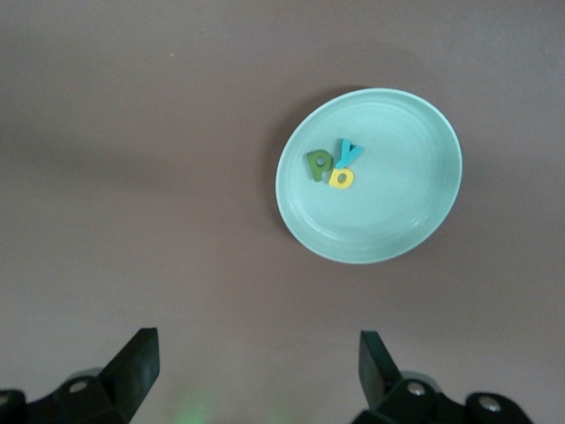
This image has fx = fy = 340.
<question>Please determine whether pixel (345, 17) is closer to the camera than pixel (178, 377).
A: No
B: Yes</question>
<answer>B</answer>
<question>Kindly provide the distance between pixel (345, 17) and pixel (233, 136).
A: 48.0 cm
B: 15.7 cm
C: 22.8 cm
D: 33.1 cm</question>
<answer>B</answer>
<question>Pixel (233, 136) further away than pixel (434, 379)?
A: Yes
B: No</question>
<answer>B</answer>
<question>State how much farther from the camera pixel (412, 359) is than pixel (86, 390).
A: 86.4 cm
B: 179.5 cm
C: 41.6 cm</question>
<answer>C</answer>
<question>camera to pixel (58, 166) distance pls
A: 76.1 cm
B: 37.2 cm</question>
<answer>B</answer>
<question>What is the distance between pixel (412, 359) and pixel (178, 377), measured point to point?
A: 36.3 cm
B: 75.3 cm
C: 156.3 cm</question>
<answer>A</answer>
